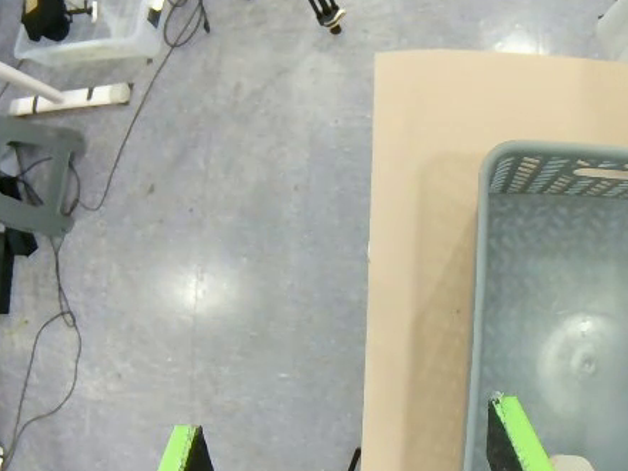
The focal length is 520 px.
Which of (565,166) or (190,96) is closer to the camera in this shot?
(565,166)

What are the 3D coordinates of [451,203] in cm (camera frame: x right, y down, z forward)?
(11.2, -2.7, 41.3)

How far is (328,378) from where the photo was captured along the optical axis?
1.297m

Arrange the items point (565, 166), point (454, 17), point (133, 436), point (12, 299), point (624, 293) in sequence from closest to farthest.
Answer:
point (565, 166) → point (624, 293) → point (454, 17) → point (133, 436) → point (12, 299)

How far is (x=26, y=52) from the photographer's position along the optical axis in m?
1.448

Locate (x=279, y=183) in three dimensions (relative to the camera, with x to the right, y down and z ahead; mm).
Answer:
(-94, -138, 1365)

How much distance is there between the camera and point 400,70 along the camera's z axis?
1.414 feet

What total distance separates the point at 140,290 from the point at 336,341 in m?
0.585

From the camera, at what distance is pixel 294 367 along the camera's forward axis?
51.92 inches

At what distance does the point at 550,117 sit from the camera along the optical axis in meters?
0.400

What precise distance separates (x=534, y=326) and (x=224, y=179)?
1.124 m

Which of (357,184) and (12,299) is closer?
(357,184)

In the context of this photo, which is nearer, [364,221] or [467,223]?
[467,223]

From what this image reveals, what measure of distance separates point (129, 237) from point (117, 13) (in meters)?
0.764

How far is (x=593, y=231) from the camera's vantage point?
1.247 ft

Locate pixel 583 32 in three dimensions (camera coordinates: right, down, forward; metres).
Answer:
(0.726, -0.576, 1.215)

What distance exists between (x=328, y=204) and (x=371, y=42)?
0.465 metres

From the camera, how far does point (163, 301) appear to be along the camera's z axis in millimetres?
1412

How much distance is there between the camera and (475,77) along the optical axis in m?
0.416

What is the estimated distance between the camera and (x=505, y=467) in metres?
0.117

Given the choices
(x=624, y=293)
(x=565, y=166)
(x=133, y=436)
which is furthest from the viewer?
(x=133, y=436)

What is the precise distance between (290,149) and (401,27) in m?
0.454

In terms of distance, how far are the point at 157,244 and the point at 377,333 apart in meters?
1.129
